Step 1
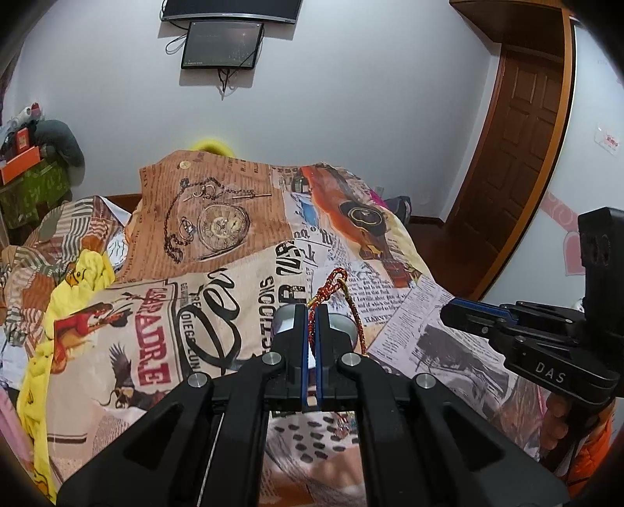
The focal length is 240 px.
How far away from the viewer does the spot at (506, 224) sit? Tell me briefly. Estimated at 1.444 m.
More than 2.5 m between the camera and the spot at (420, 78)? No.
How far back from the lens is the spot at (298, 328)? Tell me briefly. About 0.099 m.
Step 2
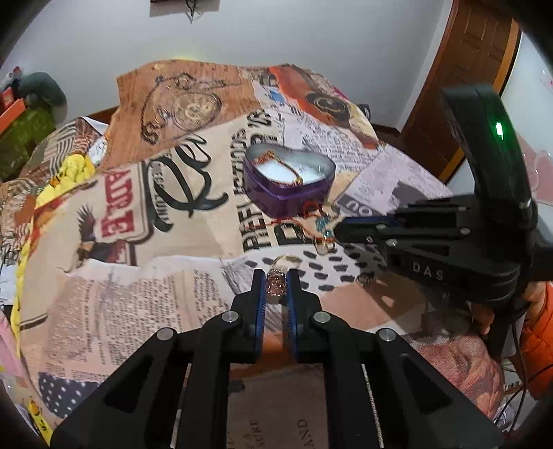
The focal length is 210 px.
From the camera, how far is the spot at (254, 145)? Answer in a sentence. I'd say 0.235 m.
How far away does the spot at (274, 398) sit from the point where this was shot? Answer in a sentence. Its depth is about 0.092 m.
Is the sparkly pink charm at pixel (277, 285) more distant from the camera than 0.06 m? Yes.
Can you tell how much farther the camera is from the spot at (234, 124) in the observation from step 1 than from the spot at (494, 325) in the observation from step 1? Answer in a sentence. The gap is 1.065 m.
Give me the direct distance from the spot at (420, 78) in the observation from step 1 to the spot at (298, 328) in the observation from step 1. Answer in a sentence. I get 1.863 m.
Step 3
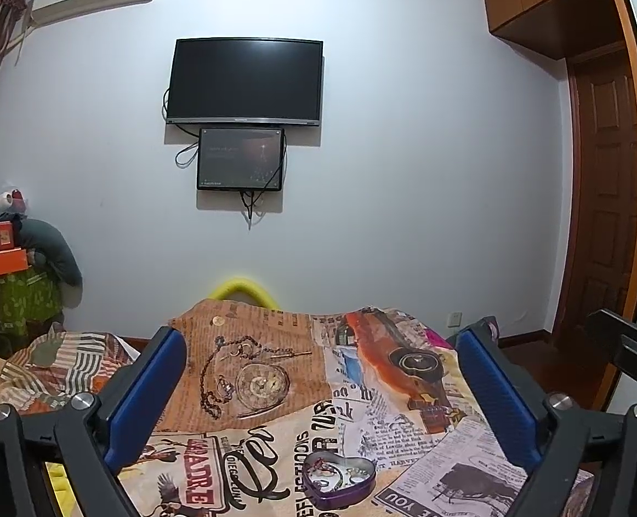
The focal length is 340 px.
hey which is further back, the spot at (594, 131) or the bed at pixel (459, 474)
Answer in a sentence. The farther one is the spot at (594, 131).
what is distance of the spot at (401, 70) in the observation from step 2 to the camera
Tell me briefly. Somewhere near 1.314 m.
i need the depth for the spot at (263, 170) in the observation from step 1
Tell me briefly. About 0.781 m from the camera.
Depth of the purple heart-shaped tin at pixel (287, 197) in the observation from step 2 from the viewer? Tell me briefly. 0.181 m, roughly.
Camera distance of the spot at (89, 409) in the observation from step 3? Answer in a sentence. The depth is 0.067 m.
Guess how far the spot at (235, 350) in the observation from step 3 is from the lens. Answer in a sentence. That's 0.793 m.
